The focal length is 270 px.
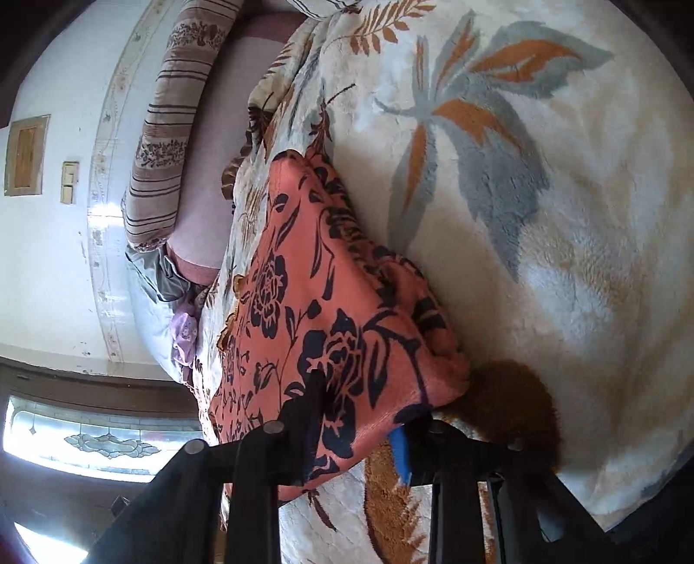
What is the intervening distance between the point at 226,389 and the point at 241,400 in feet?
0.345

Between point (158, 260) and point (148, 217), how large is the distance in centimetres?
26.7

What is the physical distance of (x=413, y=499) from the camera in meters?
0.100

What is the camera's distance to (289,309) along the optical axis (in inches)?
6.88

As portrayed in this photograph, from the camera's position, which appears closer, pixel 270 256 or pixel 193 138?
pixel 270 256

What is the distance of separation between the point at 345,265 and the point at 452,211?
0.052 meters

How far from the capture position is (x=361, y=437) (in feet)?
0.287

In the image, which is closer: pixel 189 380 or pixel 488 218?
pixel 488 218

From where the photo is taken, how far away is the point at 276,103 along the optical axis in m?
0.402

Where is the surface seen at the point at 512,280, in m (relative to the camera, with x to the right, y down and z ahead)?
(0.052, -0.008, 0.076)

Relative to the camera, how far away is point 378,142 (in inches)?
5.73

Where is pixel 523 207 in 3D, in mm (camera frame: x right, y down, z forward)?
(56, -32, 70)

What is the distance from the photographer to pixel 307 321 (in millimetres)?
146

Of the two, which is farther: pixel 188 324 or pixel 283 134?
pixel 188 324

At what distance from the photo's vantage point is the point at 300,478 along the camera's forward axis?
6.3 cm

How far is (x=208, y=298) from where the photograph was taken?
0.696 m

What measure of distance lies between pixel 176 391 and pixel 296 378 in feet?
4.893
